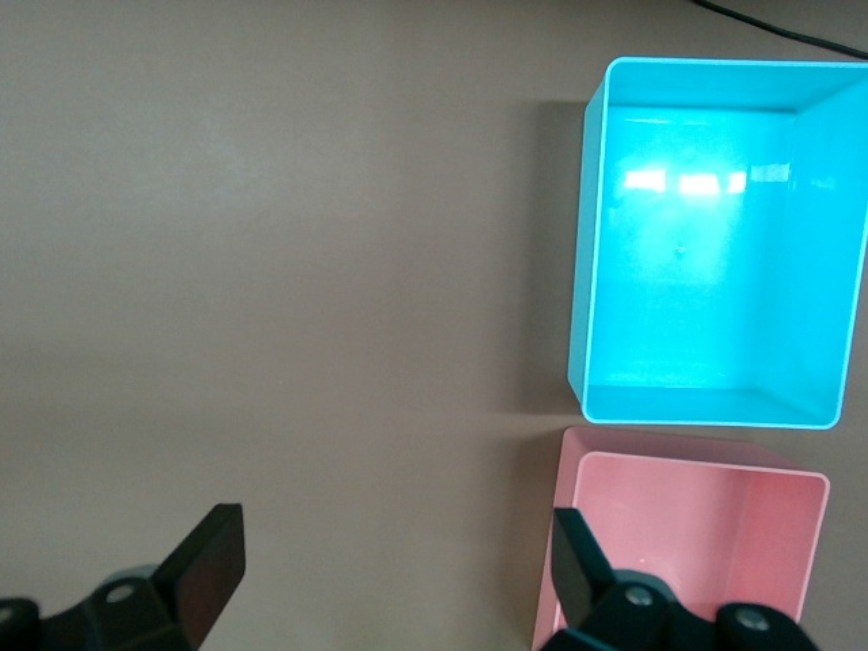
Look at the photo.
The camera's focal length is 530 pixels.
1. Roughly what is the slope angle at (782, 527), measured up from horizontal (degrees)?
85°
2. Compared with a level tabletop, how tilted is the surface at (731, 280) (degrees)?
0°
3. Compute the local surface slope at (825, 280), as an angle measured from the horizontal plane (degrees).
90°
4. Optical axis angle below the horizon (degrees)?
82°
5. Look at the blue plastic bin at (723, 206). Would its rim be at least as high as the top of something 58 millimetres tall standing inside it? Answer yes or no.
Yes
